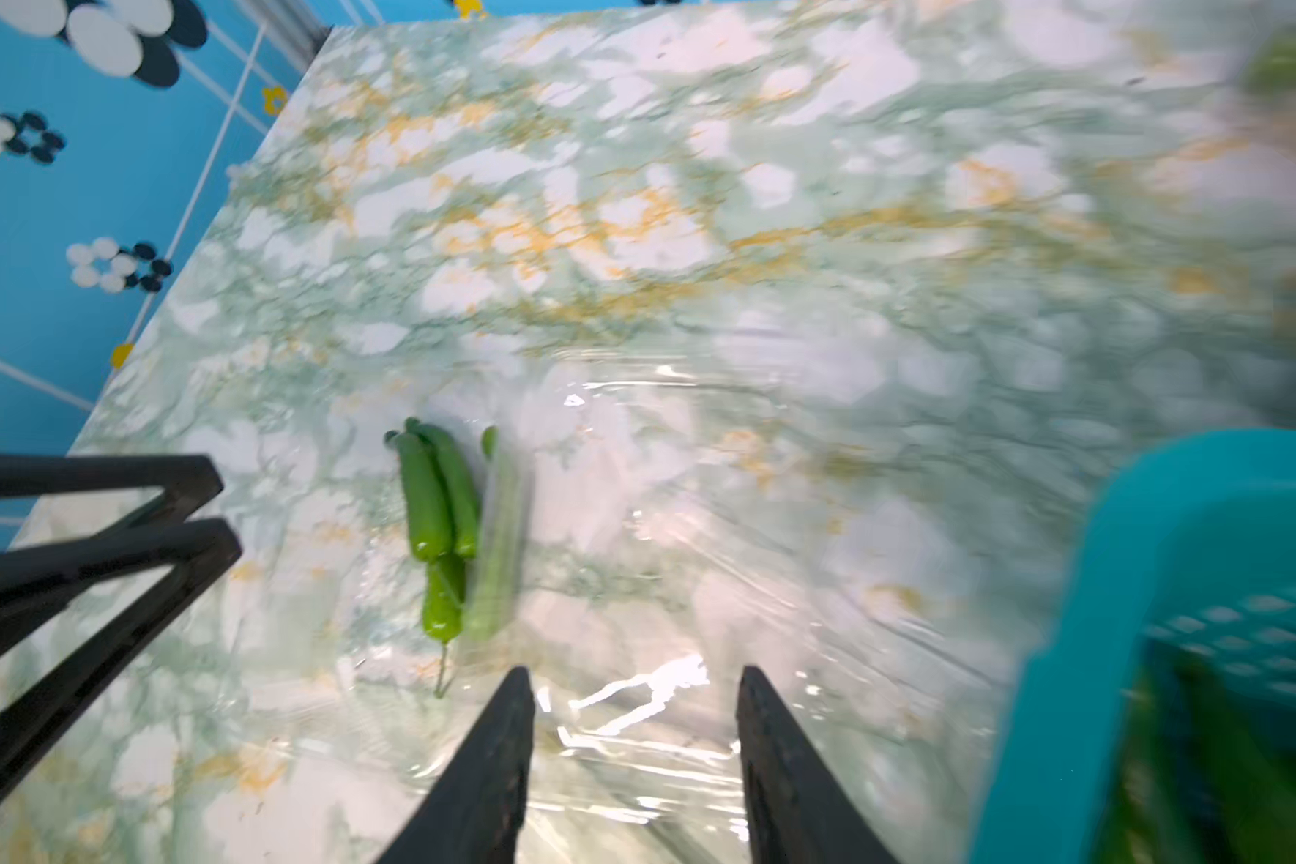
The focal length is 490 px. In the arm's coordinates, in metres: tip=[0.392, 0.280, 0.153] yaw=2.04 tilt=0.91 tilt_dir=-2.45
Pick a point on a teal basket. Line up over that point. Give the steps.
Teal basket: at (1161, 548)
Where the gripper would land: (707, 670)
Error right in the picture: about 0.114 m
Error up in the picture: about 0.028 m
Picture right, in the arm's axes = (cos(yaw), sin(yaw)) = (cos(2.04), sin(2.04)) = (-0.452, 0.892)
Picture up, in the arm's axes = (-sin(yaw), cos(yaw)) = (-0.892, -0.452)
Move = error right * picture right + error up * picture up = 0.114 * (-0.452, 0.892) + 0.028 * (-0.892, -0.452) = (-0.077, 0.089) m
New position = tip + move = (0.392, 0.280) + (-0.077, 0.089) = (0.315, 0.369) m
Distance to move = sqrt((-0.077)^2 + 0.089^2) = 0.118 m
Lined up before the move (within 0.02 m)? 0.118 >= 0.02, so no
